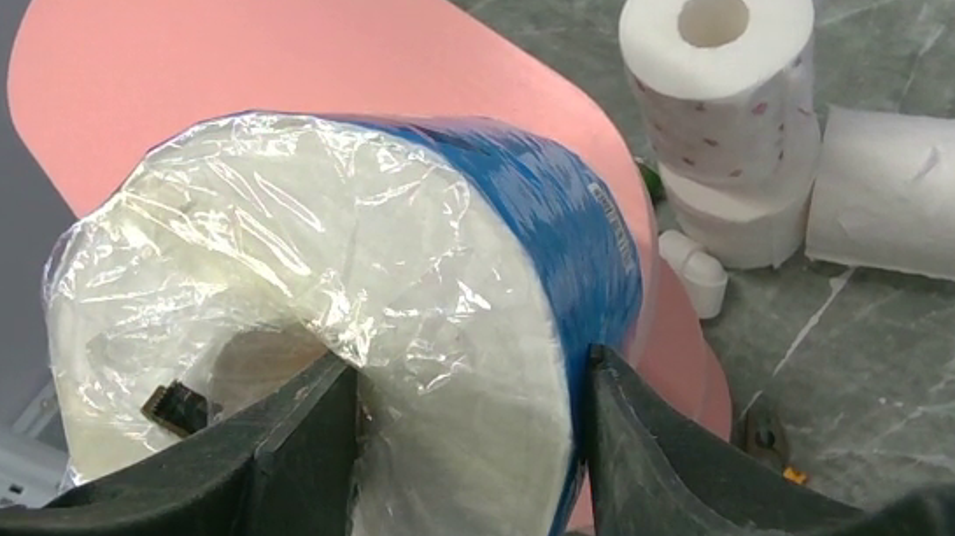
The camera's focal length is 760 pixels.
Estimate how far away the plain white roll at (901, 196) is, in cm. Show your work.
Actual size ≈ 10.3 cm
Endpoints: (891, 268), (913, 115)
Size in pixels = √((913 - 891)² + (268 - 115)²) = 155 px
Distance = focal length × actual size / size in pixels = 760 × 10.3 / 155 = 50.5 cm
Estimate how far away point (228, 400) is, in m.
0.141
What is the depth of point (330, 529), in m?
0.112
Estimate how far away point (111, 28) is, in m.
0.385
